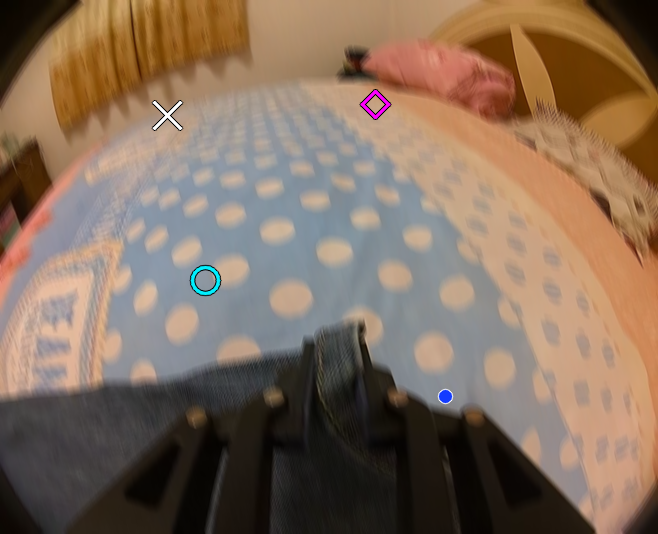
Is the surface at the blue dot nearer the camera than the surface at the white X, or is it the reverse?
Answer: the surface at the blue dot
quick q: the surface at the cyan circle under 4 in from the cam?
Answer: no
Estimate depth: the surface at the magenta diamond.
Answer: 22.9 in
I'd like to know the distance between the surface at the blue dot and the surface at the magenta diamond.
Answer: 28.7 in
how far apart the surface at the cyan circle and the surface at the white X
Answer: 36.4 in
